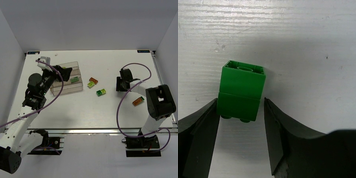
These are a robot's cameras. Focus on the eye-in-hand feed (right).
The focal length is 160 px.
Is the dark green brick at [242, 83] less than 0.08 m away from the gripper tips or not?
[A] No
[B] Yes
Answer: B
